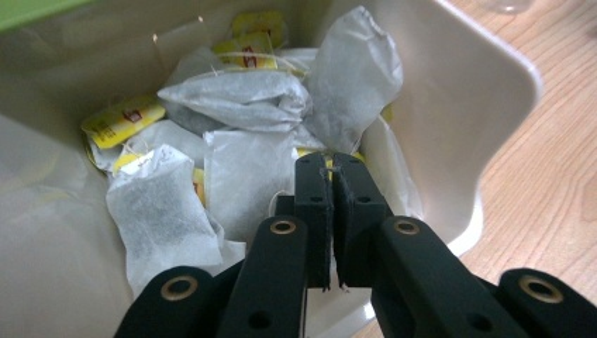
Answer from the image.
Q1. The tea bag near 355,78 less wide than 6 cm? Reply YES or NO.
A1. YES

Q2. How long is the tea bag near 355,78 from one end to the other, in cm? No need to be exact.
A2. Somewhere around 5 cm.

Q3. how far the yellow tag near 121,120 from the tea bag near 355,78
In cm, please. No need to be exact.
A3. Somewhere around 10 cm.

